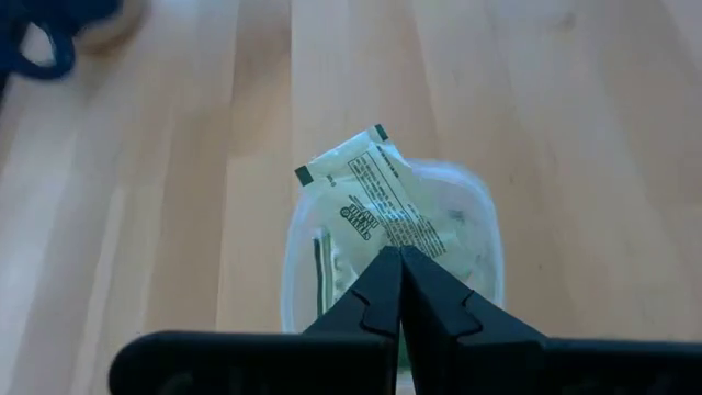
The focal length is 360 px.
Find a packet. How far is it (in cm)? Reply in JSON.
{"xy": [378, 212], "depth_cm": 12.0}
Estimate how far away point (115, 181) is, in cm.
25.9
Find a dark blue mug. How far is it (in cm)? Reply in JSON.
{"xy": [61, 17], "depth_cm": 28.0}
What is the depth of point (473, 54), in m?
0.232
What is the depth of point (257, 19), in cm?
29.2
